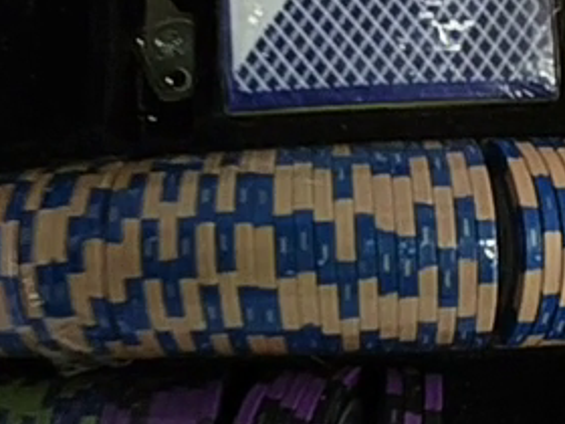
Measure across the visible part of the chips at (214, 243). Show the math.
Physical size ≈ 3.6 cm
Edge pixels: (210, 153), (220, 355)
Size in pixels = sqrt((220 - 210)^2 + (355 - 153)^2) = 202 px
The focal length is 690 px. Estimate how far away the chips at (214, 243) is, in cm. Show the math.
Depth = focal length * physical size / size in pixels = 690 * 3.6 / 202 = 12.3 cm
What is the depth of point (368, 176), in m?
0.11
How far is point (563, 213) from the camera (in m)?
0.11
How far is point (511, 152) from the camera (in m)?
0.11
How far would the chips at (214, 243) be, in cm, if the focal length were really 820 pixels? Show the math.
Depth = focal length * physical size / size in pixels = 820 * 3.6 / 202 = 14.6 cm
